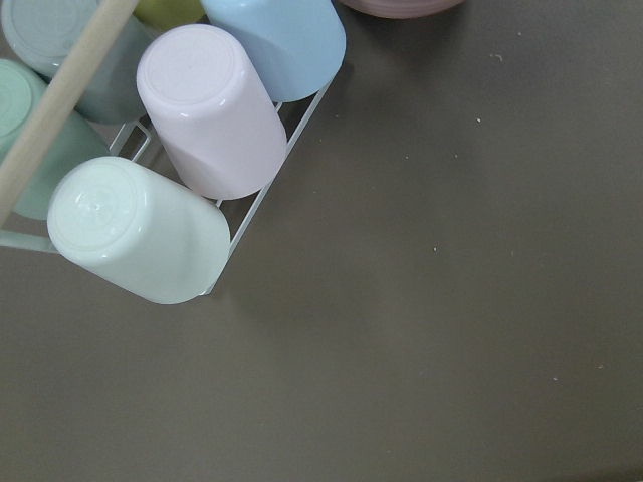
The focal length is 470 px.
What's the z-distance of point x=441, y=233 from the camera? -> about 37cm
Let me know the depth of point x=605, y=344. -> about 36cm
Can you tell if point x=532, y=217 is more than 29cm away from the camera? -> yep
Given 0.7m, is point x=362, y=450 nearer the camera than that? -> yep
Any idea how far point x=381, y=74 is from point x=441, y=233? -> about 14cm
